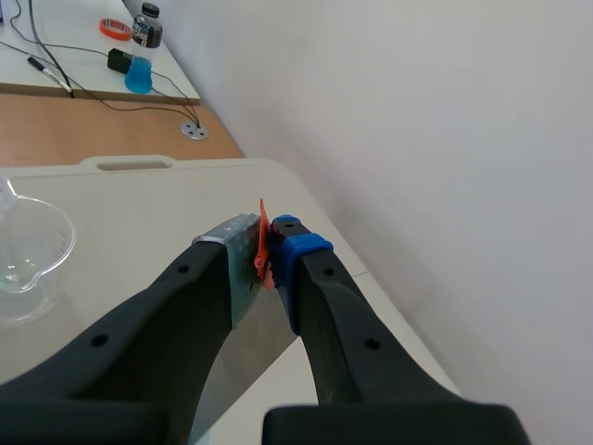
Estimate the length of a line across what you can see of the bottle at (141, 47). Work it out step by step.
Real span ≈ 6.0 cm
Opposite edges: (132, 46), (157, 50)
Apparent span = √((157 − 132)² + (50 − 46)²) = 25 px
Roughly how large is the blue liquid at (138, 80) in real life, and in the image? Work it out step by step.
Real span ≈ 8.8 cm
Opposite edges: (138, 57), (138, 93)
Apparent span = 93 − 57 = 36 px
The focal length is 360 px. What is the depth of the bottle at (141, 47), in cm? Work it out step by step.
Distance = focal length × real span ÷ apparent span = 360 × 6.0 ÷ 25 = 86.4 cm
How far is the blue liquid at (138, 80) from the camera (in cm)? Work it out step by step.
Distance = focal length × real span ÷ apparent span = 360 × 8.8 ÷ 36 = 88.0 cm
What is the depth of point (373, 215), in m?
0.717
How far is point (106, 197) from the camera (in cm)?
44.7
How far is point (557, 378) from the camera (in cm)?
51.8
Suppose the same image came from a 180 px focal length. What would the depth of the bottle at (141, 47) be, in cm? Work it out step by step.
Distance = focal length × real span ÷ apparent span = 180 × 6.0 ÷ 25 = 43.2 cm
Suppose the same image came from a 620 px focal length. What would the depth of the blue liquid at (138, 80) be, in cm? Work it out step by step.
Distance = focal length × real span ÷ apparent span = 620 × 8.8 ÷ 36 = 151.6 cm
